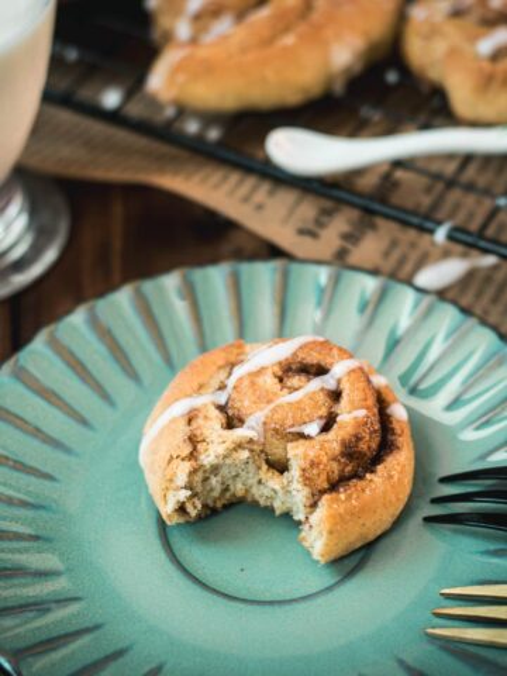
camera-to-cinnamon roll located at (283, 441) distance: 17.3 inches.
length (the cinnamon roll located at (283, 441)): 3.1 inches.
